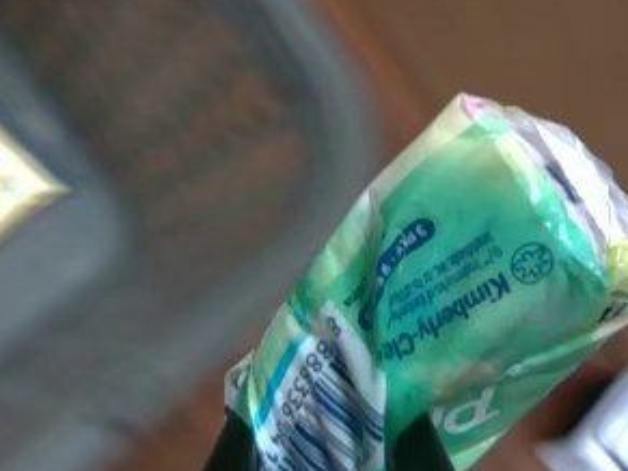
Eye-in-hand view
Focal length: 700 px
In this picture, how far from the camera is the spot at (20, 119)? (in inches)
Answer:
~18.7 inches
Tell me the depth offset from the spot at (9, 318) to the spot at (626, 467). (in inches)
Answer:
~8.9 inches
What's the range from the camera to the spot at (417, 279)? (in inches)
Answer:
~3.1 inches
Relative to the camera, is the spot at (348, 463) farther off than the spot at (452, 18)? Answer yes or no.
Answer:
no
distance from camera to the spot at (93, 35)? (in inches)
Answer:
~16.1 inches
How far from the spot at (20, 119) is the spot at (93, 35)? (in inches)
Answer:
~4.0 inches
